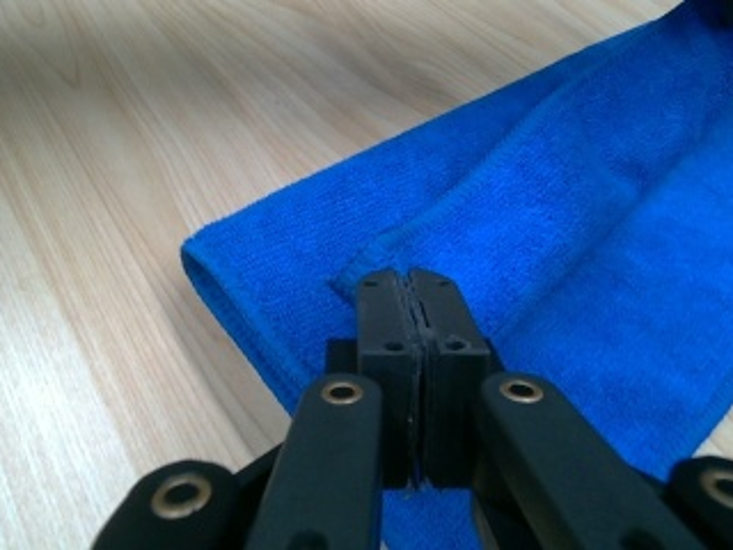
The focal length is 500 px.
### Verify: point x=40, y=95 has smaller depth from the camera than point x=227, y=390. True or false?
False.

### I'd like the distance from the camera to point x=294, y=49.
Around 252 mm.

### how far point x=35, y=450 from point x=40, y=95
Around 152 mm.

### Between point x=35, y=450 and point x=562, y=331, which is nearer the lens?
Point x=35, y=450.

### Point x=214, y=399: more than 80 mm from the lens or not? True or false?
True.

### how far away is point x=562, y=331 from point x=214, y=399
Around 121 mm.

